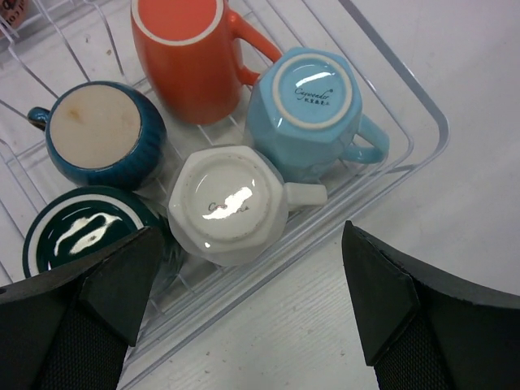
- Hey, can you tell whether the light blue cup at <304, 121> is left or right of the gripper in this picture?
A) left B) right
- B
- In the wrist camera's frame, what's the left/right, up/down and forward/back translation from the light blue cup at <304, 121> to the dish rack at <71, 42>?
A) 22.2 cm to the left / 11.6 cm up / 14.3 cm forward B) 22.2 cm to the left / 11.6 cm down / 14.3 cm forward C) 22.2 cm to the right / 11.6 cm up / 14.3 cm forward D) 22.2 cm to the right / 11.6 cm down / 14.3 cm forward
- A
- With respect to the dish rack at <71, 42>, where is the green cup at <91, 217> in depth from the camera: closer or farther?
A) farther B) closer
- B
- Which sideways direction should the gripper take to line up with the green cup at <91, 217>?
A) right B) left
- B
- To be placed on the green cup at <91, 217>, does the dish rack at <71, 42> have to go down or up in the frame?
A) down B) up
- A
